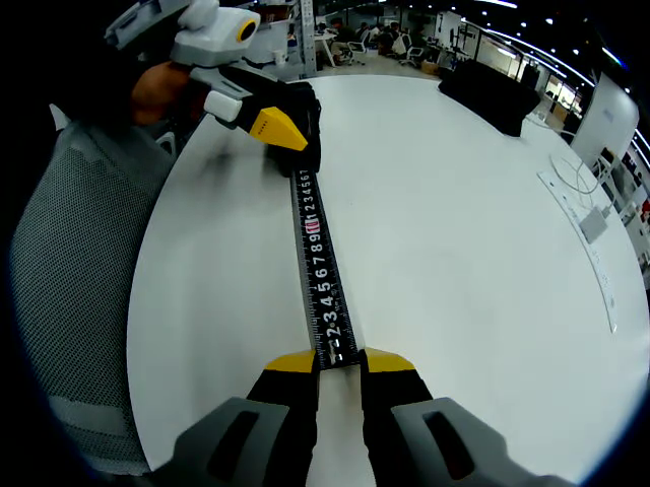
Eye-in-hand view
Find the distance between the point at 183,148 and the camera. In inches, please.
Approx. 11.1 in
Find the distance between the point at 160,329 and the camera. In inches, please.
Approx. 5.1 in
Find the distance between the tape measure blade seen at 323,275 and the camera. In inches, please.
Approx. 5.4 in
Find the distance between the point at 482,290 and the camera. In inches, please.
Approx. 5.5 in
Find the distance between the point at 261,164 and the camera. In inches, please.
Approx. 8.8 in
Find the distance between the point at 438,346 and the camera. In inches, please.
Approx. 4.8 in
